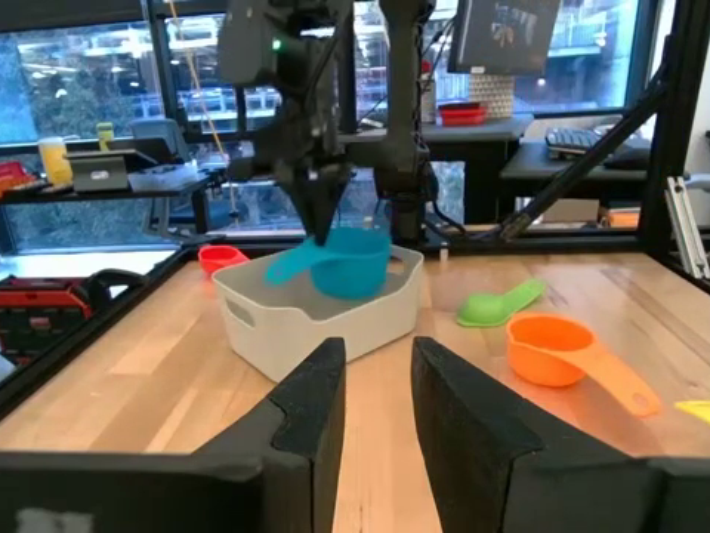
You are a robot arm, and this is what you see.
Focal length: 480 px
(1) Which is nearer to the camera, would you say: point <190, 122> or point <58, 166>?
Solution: Point <58, 166> is nearer.
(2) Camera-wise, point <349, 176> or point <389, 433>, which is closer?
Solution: point <389, 433>
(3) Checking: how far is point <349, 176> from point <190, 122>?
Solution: Straight line: 122.0 inches.
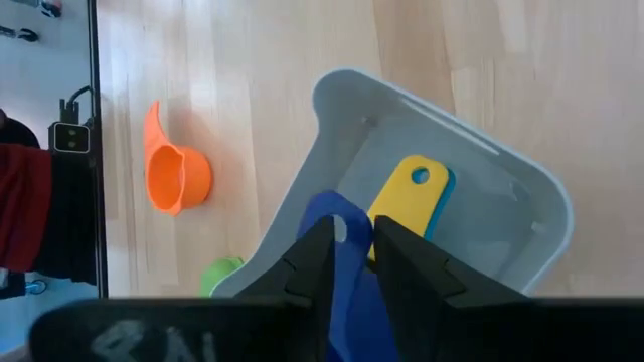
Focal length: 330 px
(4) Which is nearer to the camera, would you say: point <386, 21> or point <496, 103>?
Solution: Point <496, 103> is nearer.
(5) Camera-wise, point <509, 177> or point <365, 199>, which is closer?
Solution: point <509, 177>
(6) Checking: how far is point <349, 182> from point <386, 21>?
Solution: Straight line: 4.9 inches.
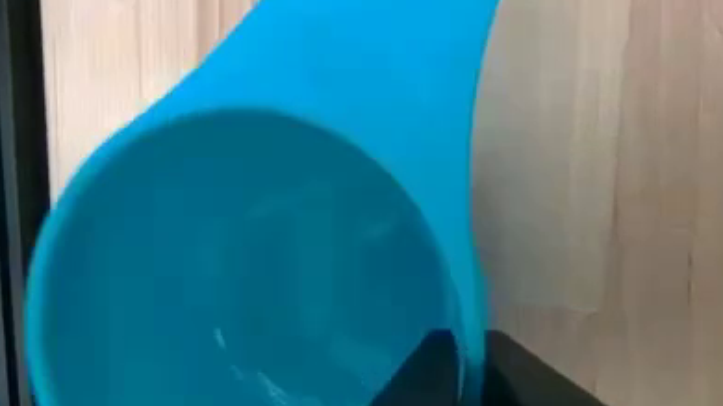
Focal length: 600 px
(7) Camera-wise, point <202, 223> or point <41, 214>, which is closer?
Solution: point <202, 223>
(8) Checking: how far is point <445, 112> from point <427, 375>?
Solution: Straight line: 1.6 inches.
